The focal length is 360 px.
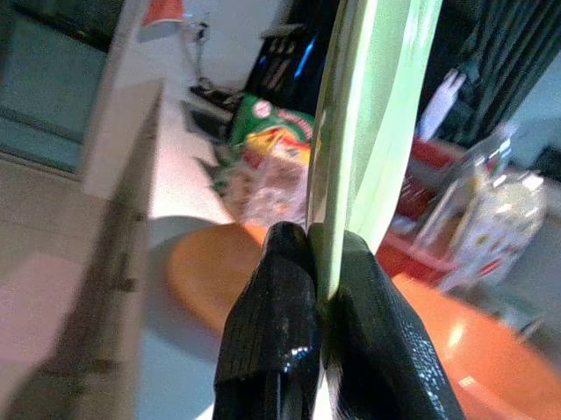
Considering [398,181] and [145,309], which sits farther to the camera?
[145,309]

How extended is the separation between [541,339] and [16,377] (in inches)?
44.77

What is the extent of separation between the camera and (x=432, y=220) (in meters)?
0.55

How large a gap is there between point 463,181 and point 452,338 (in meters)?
0.24

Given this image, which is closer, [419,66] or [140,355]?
[419,66]

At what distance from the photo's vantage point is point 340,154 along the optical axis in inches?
2.61

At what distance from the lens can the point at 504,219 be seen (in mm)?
508

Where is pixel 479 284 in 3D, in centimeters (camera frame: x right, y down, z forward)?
(27.2, 10.2, 48.2)

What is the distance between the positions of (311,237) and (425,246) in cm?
49.0

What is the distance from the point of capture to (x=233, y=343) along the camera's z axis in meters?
0.06

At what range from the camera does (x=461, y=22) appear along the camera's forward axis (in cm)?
63.7

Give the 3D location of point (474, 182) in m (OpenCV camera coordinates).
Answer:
(0.277, -0.039, 0.505)

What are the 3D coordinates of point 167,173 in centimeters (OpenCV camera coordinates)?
(-17.5, -5.7, 55.0)

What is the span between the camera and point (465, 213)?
20.09 inches

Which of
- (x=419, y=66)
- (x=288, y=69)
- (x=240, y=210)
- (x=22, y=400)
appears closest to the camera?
(x=419, y=66)

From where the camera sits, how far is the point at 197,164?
66.7 centimetres

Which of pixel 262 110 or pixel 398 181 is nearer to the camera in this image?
pixel 398 181

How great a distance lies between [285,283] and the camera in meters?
0.07

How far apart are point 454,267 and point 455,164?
0.21m

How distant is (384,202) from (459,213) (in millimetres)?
374

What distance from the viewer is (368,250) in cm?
7.5

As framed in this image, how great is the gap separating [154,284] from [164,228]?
111 mm

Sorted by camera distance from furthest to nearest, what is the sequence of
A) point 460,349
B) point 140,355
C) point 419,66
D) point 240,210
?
point 240,210 > point 460,349 > point 140,355 > point 419,66
